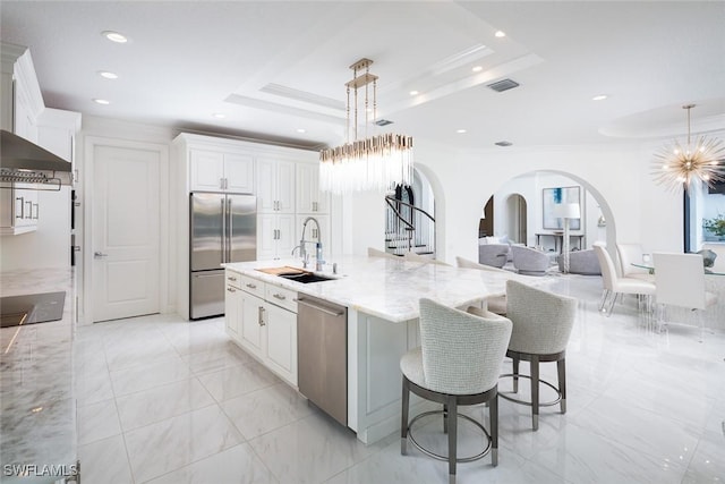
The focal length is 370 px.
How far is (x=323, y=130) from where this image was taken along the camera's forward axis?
5191mm

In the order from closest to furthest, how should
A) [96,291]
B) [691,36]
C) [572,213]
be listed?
[691,36], [96,291], [572,213]

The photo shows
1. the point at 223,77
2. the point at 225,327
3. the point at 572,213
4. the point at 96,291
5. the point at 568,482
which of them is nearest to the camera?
the point at 568,482

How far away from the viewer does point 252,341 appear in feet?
10.8

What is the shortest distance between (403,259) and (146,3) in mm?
3145

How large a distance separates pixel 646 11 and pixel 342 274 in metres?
2.71

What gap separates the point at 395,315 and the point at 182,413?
5.80ft

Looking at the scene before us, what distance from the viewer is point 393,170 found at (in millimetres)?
2984

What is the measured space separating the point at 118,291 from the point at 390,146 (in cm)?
416

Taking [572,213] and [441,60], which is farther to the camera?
[572,213]

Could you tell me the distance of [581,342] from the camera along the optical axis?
3.92 m

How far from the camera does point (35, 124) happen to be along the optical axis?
3.44m

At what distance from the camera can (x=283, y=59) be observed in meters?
2.95

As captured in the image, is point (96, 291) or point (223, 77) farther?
point (96, 291)

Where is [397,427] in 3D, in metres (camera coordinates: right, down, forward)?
(0.22, 1.17, 2.31)

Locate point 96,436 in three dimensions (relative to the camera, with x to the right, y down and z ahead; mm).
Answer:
(-1619, 1187, 2229)

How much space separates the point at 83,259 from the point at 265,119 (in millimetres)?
2841

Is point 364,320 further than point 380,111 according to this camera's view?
No

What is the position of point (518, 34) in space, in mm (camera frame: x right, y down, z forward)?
(1079, -1436, 2533)

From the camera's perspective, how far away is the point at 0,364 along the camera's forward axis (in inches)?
49.8

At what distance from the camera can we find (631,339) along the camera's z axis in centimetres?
403

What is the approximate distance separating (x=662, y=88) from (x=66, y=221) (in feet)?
20.1

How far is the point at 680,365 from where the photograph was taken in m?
3.33
